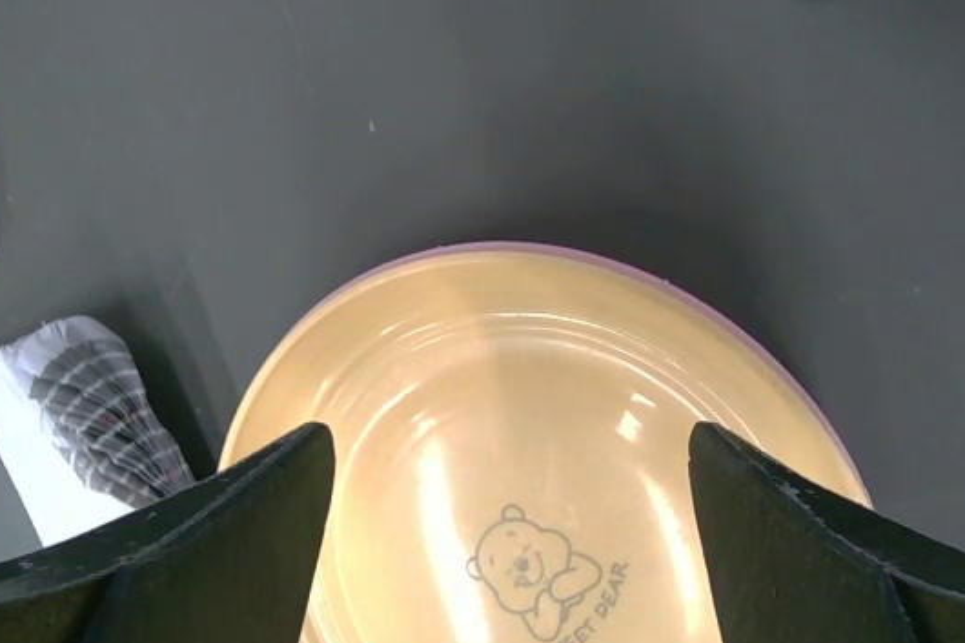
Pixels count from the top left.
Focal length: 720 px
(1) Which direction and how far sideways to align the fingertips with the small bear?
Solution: 0.006 m right.
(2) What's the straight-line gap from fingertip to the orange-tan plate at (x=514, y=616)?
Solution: 0.096 m.
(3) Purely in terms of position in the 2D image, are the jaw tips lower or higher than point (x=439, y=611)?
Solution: Higher.
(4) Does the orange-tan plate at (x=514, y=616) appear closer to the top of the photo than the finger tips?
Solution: No.
